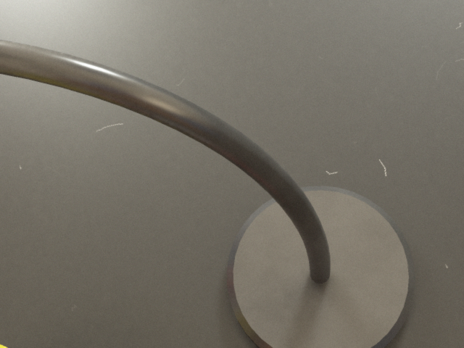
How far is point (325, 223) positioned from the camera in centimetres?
65.8

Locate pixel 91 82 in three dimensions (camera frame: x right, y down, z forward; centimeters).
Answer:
(-5.8, -3.8, 38.0)

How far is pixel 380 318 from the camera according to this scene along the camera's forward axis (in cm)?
63.5

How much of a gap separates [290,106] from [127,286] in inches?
7.25

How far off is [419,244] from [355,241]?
0.051 m

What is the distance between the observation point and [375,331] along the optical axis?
632 millimetres

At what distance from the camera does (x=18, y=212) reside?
69.6cm

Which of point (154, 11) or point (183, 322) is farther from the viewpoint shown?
point (154, 11)

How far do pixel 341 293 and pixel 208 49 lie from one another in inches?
8.78

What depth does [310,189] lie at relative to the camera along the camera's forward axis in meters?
0.668

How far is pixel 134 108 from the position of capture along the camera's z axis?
1.274 feet

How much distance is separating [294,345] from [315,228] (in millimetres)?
143

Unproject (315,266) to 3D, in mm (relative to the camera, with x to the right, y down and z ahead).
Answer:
(54, 60, 596)

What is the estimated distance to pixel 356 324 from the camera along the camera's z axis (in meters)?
0.635

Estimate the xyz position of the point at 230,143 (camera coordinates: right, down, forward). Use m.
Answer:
(-0.001, -0.014, 0.415)

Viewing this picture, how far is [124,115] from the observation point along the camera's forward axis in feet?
2.345

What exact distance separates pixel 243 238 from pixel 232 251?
0.042ft

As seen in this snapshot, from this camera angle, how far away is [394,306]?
2.088ft

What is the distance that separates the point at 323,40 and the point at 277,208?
0.148 meters
